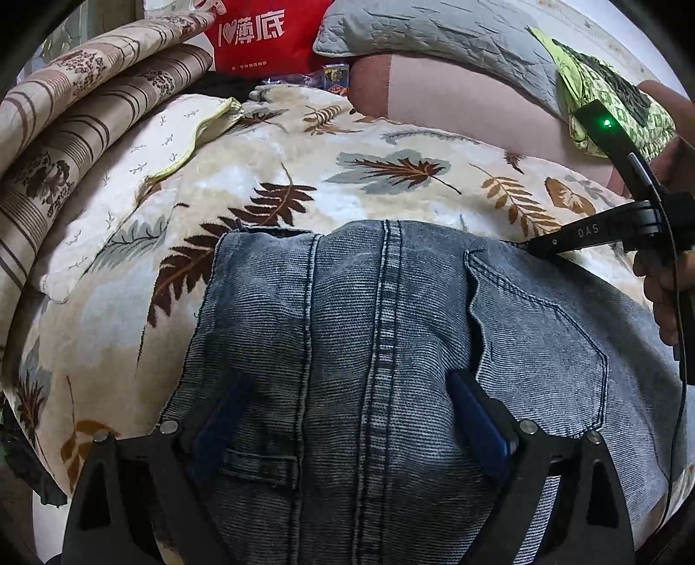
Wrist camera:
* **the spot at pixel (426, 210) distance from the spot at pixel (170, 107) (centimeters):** 45
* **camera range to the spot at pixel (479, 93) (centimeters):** 39
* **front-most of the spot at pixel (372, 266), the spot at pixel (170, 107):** spot at pixel (372, 266)
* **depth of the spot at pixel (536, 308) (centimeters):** 14
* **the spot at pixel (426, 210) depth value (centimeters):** 23
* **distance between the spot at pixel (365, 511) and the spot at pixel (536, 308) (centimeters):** 15
